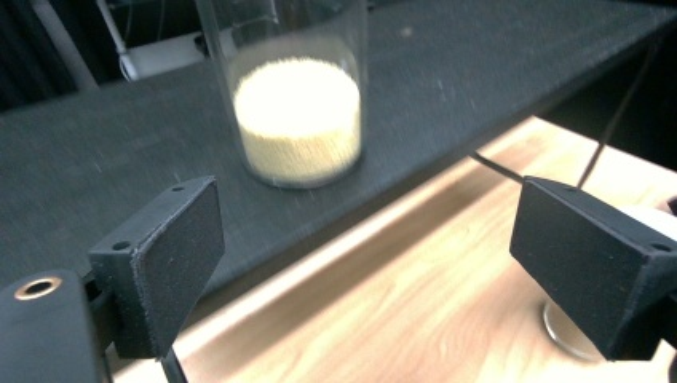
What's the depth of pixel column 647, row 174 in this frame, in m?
About 0.421 metres.
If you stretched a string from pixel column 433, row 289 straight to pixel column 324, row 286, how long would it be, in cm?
About 9.5 centimetres.
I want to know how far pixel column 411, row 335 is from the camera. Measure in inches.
About 10.7 inches.
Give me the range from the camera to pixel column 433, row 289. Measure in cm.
About 30.3 centimetres.
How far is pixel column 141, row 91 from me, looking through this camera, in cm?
About 23.8 centimetres.
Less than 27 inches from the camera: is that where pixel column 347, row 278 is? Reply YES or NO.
YES.
